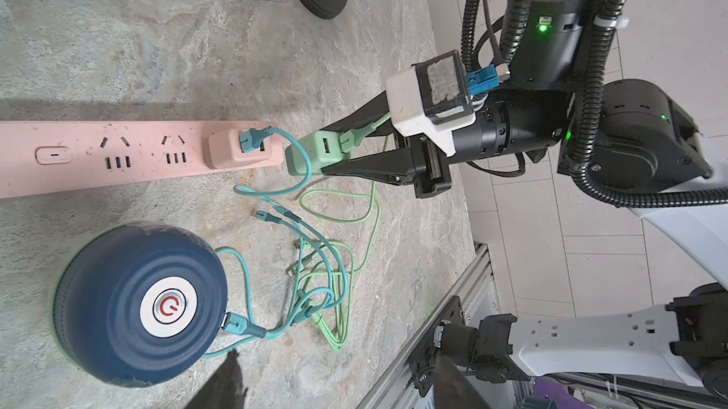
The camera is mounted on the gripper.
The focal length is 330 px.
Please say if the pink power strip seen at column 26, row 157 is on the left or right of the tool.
left
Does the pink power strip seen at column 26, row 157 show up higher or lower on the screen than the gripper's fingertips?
higher
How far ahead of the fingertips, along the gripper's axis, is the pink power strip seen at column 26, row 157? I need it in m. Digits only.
0.129
